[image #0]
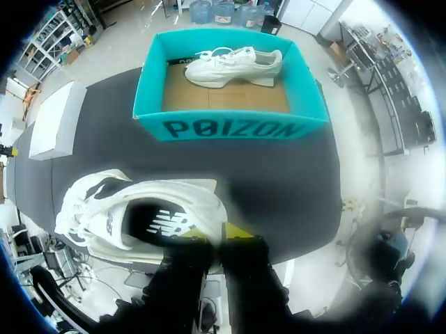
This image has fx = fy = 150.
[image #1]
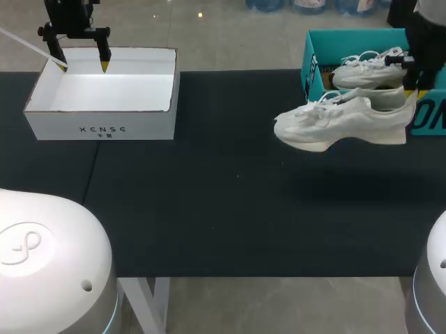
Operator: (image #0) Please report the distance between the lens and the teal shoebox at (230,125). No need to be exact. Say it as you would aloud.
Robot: Twenty-nine centimetres.
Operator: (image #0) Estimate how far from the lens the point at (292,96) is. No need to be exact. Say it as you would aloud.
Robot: Thirty-seven centimetres.
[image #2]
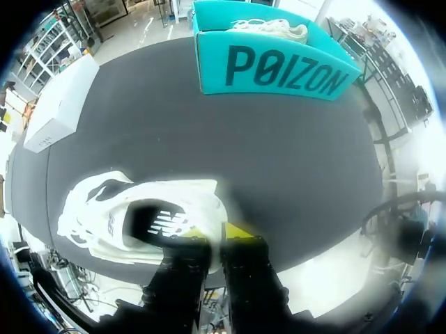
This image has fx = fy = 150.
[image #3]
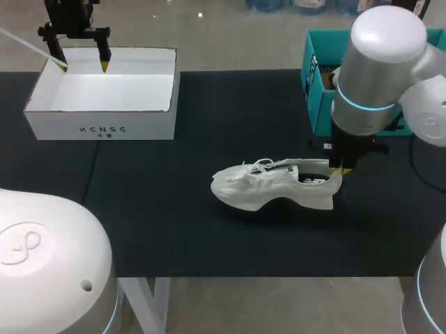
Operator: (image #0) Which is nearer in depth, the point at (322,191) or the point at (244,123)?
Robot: The point at (244,123).
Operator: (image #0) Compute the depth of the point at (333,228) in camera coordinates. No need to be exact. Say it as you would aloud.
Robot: Forty centimetres.
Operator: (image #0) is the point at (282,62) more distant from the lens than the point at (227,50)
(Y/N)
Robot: Y.
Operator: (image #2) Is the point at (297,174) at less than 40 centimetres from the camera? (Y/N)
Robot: Y.
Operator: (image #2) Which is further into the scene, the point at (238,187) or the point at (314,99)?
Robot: The point at (314,99).
